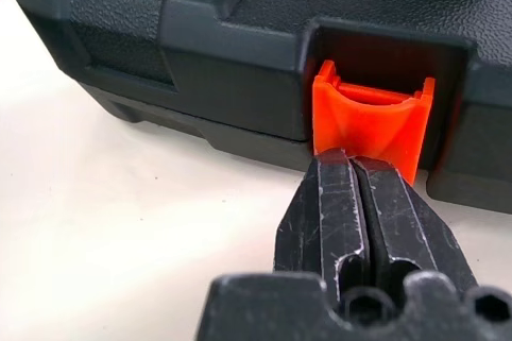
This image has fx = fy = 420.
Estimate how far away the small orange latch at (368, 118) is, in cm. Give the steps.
Physical size ≈ 2.6 cm
Opposite edges: (312, 105), (424, 131)
Size in the image = √((424 - 312)² + (131 - 105)²) = 115 px
Depth = focal length × physical size / size in the image = 420 × 2.6 / 115 = 9.5 cm
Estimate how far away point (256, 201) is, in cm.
14.0
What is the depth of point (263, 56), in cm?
9.5
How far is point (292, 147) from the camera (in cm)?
12.4
